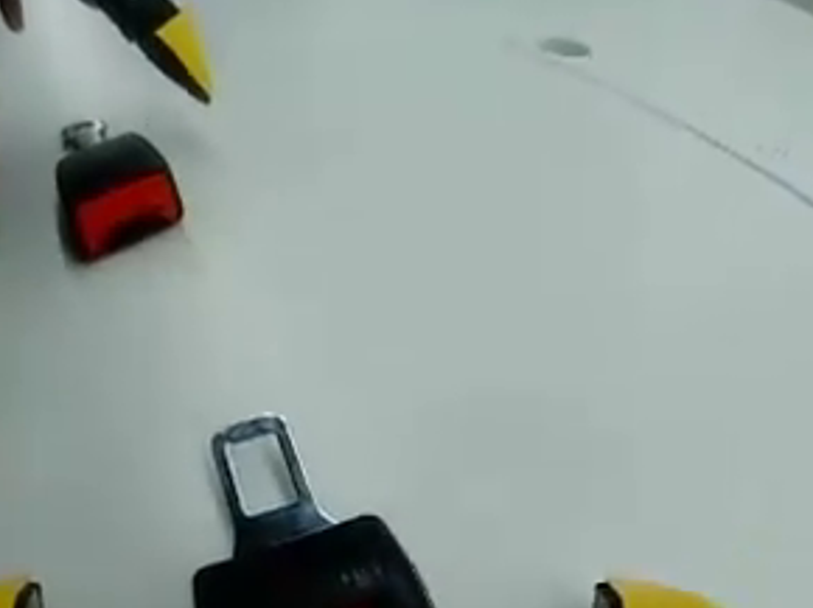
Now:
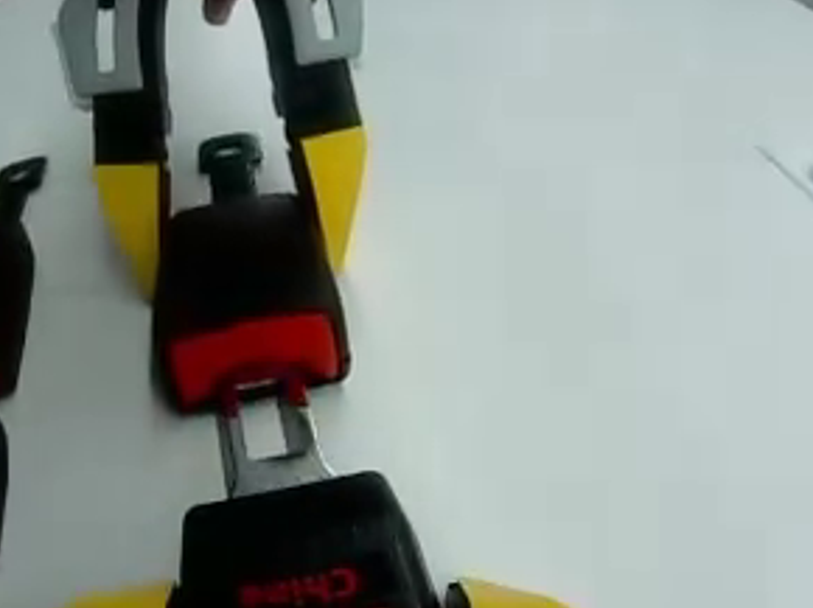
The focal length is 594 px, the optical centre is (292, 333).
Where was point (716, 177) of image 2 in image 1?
[458, 63]
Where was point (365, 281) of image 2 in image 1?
[195, 174]
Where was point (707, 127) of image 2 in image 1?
[456, 35]
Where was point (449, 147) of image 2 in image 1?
[247, 93]
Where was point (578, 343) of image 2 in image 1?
[343, 169]
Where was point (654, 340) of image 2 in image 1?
[400, 156]
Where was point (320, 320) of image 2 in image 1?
[162, 177]
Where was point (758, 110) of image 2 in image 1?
[508, 15]
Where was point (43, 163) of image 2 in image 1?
out of view
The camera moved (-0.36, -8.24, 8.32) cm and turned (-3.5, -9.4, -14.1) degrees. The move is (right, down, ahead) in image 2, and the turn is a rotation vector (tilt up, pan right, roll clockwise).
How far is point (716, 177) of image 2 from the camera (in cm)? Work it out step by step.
Same point in image 1: (458, 63)
Lens distortion: too large to triangulate
Depth by eye ≈ 23.3 cm
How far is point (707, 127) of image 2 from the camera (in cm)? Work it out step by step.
Same point in image 1: (456, 35)
Lens distortion: too large to triangulate
Depth by eye ≈ 26.9 cm
